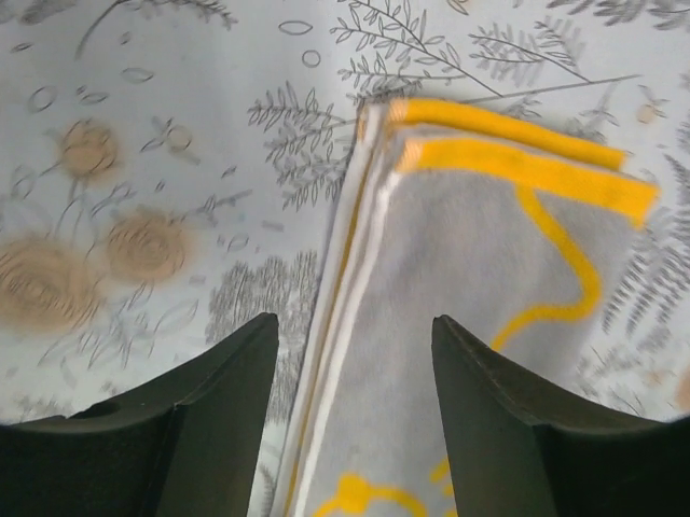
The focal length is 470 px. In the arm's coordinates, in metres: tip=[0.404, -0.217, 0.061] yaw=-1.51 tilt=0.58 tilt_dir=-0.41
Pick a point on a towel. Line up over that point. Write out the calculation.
Towel: pixel (492, 214)
Going straight down, the gripper lands at: (321, 268)
Gap right in the picture ≈ 0.075 m
Gap up in the picture ≈ 0.019 m
Picture right, in the arm's axes = (cos(yaw), sin(yaw)) = (cos(-1.51), sin(-1.51)) = (0.061, -0.998)
Picture up, in the arm's axes = (-sin(yaw), cos(yaw)) = (0.998, 0.061)
Move = gap right · picture right + gap up · picture up = 0.075 · (0.061, -0.998) + 0.019 · (0.998, 0.061) = (0.024, -0.074) m
Goal = tip + move = (0.404, -0.217) + (0.024, -0.074) = (0.428, -0.291) m
Distance to move = √(0.024² + (-0.074)²) = 0.078 m
Lined up before the move (within 0.02 m)? 0.078 ≥ 0.02, so no
